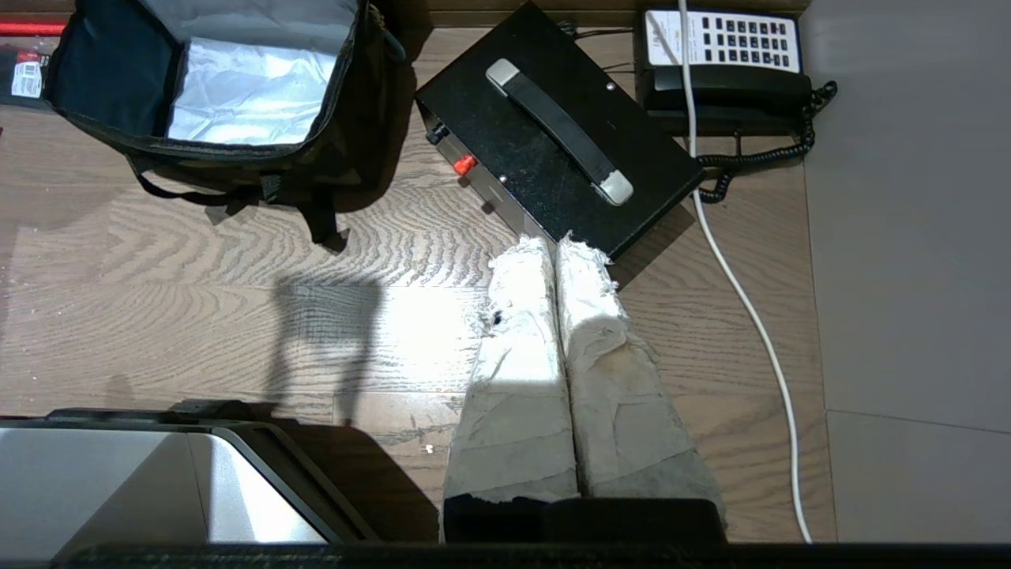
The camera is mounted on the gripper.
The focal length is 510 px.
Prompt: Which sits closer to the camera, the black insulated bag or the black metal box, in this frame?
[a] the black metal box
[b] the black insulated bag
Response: [a] the black metal box

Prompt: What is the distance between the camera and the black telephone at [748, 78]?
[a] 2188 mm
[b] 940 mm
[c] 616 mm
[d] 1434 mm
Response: [c] 616 mm

